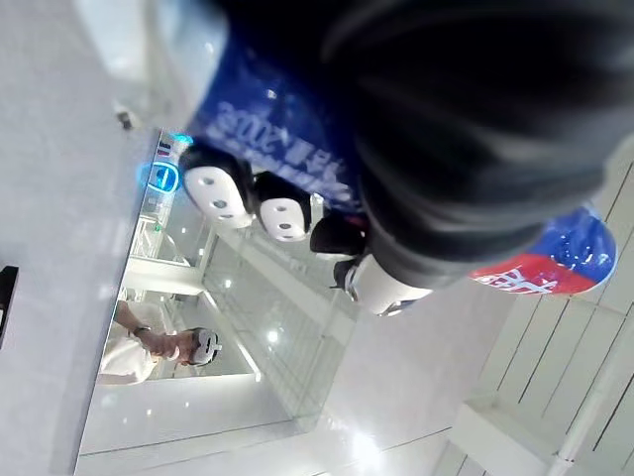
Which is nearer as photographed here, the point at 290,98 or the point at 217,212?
the point at 290,98

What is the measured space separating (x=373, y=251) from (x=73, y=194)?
1.636 ft

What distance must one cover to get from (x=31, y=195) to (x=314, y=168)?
501 millimetres

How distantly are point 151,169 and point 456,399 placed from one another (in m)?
1.409

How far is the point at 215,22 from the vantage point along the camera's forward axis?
65 mm

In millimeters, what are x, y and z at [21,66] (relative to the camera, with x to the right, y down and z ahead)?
(-365, -219, 355)

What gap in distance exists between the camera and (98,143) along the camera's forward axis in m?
0.425

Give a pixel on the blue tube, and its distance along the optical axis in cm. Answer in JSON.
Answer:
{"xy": [287, 139], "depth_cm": 8.1}

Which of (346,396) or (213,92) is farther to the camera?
(346,396)

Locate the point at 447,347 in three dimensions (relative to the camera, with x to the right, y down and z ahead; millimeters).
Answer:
(461, 372, 1146)

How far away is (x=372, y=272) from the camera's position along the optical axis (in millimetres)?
110

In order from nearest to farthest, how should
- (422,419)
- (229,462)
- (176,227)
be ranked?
(176,227)
(229,462)
(422,419)

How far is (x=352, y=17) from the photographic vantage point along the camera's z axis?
0.063 meters

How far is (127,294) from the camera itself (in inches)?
19.90

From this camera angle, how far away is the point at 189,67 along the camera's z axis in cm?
7.0

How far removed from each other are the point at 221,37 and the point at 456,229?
7.1cm

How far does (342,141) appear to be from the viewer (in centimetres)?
8.2

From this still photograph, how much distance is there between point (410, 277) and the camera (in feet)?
0.329
